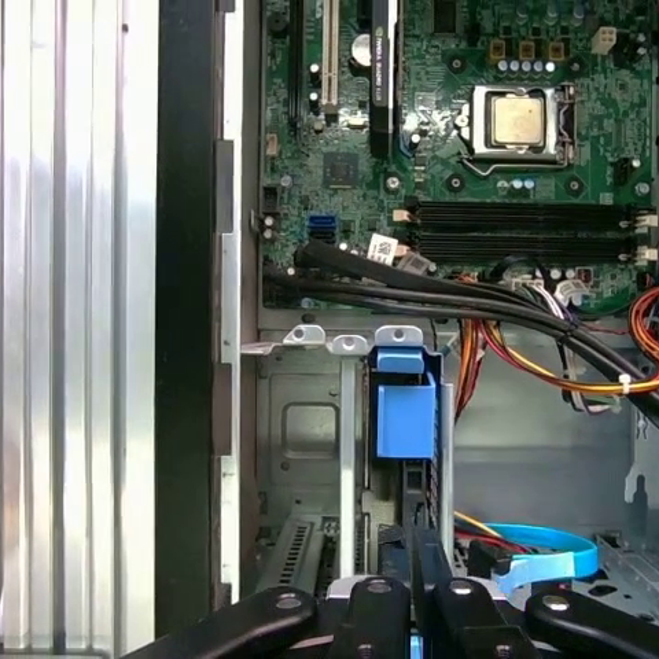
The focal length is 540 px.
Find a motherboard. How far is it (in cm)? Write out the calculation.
Location: (449, 136)
Edge pixels: (264, 149), (651, 157)
Span in pixels = √((651 - 264)² + (157 - 149)²) = 387 px
Actual span ≈ 24.2 cm
Distance from the camera = focal length · actual span / span in pixels = 540 · 24.2 / 387 = 33.8 cm
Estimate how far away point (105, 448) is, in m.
0.351
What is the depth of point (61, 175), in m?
0.349
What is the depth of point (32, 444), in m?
0.350
